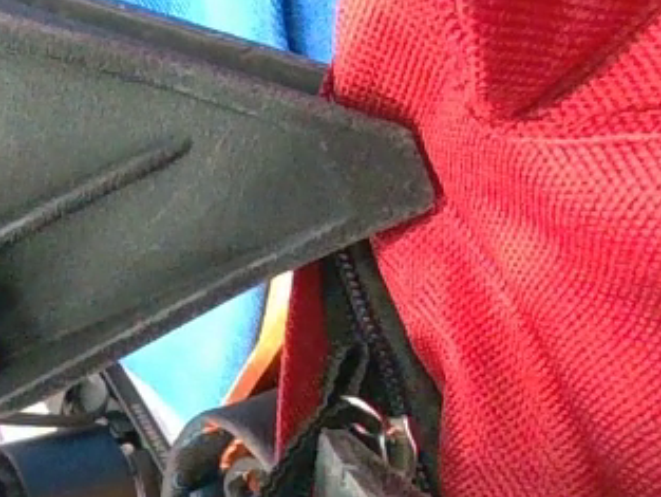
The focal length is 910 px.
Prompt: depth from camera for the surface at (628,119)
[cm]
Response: 10cm

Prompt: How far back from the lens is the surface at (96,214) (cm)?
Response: 13cm

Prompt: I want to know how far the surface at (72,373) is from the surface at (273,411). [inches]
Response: 4in

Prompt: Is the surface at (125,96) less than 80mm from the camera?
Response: No

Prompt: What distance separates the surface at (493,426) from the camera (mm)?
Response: 126mm

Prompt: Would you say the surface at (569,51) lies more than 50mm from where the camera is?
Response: Yes

